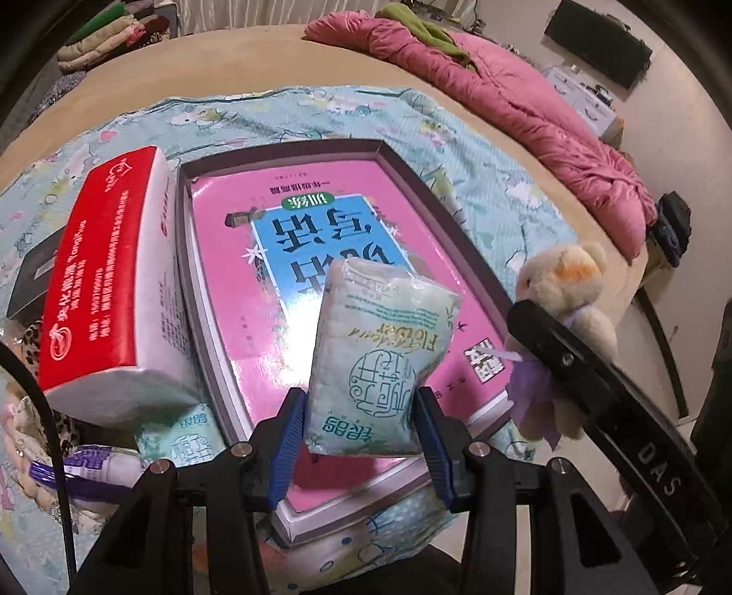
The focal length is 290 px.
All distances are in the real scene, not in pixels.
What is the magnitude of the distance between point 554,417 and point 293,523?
0.145m

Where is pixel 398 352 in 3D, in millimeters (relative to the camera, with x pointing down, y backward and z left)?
(19, -100, -12)

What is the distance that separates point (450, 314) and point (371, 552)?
0.165 meters

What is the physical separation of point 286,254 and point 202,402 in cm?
12.7

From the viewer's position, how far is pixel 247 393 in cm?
15.9

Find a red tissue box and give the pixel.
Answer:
(109,284)

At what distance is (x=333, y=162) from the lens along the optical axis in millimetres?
294

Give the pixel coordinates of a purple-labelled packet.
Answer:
[90, 466]

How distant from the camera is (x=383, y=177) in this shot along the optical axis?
30.5 cm

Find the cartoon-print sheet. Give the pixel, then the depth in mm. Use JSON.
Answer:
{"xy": [402, 112], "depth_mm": 442}

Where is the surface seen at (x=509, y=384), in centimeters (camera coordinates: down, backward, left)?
(4.4, -13.0, -7.5)

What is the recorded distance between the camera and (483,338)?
9.02 inches

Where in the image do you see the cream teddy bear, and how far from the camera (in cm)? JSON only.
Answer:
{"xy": [565, 294], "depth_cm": 10.9}

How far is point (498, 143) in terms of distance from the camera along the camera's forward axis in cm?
50.0

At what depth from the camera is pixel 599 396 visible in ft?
0.215

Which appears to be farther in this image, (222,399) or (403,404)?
(222,399)

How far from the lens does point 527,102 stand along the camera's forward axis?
1.741 feet

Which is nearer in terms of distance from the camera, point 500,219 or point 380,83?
point 500,219

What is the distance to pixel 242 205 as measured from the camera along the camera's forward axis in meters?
0.230

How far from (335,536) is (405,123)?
1.735 ft

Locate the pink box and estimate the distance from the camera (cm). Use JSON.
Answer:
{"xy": [318, 257], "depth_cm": 22.4}

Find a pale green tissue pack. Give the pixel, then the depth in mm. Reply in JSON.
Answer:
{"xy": [381, 364], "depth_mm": 98}
